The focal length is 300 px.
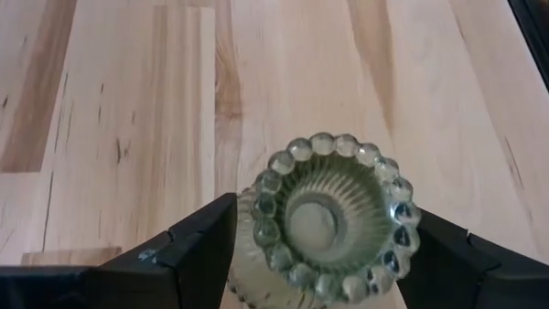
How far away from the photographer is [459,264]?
61 millimetres

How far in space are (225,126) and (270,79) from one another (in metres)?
0.04

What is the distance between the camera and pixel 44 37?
0.19m

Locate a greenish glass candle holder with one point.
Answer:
(327, 221)

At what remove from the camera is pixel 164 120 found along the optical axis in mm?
175

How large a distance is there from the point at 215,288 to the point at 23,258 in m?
0.12

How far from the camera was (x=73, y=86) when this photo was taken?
0.18 m

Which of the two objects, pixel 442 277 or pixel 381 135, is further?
pixel 381 135

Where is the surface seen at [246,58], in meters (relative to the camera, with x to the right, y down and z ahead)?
(-0.018, -0.063, 0.197)

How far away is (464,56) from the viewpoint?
0.22m

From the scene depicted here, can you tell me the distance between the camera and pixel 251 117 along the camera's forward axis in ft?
0.59

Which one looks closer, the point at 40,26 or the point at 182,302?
the point at 182,302

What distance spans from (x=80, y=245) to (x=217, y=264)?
10.3 centimetres

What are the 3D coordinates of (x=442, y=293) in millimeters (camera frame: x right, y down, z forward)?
(40, 33, 68)

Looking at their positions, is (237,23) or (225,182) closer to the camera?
(225,182)

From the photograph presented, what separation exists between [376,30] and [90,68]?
0.20m

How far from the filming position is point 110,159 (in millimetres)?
163

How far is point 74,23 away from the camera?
192mm
